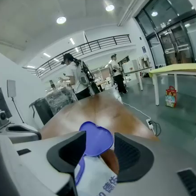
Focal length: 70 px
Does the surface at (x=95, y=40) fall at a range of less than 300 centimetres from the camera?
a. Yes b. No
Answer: b.
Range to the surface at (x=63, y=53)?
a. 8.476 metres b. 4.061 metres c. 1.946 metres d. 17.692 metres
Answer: b.
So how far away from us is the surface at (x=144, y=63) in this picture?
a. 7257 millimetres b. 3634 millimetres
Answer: b.
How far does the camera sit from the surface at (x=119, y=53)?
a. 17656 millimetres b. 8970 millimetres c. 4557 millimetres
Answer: c.
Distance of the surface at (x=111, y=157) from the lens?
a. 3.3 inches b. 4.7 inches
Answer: b.
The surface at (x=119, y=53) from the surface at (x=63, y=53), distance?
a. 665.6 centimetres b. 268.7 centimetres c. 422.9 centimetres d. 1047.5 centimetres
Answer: c.
